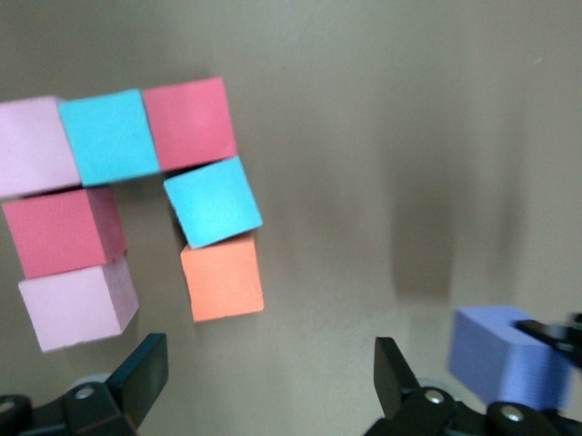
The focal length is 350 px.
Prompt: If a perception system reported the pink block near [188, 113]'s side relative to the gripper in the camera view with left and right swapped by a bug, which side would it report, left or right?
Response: right

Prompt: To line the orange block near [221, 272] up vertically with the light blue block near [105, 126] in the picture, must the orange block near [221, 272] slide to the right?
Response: no

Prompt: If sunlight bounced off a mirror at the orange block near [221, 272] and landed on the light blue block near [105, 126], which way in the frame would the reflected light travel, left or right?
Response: left

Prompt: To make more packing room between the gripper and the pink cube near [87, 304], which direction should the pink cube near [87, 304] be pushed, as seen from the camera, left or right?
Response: left

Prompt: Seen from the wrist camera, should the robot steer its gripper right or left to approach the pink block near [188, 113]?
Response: left

